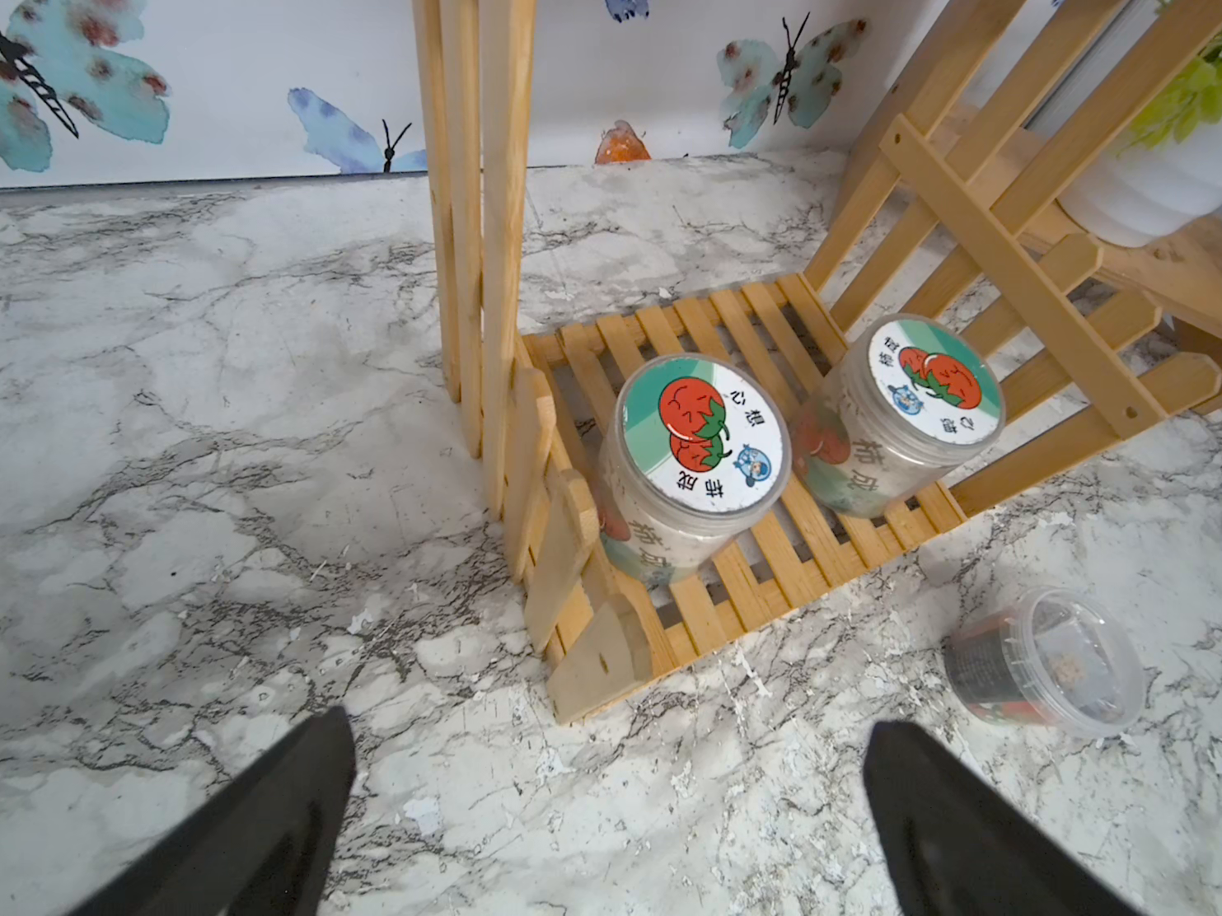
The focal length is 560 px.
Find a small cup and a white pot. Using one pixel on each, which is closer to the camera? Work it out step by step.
Small cup: pixel (1041, 663), depth ≈ 28.5 cm
White pot: pixel (1140, 193), depth ≈ 40.7 cm
Depths: 28.5 < 40.7
Answer: small cup
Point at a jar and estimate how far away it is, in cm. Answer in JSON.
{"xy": [905, 413], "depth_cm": 27.5}
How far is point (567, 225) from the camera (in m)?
0.444
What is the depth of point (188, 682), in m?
0.256
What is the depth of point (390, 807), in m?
0.250
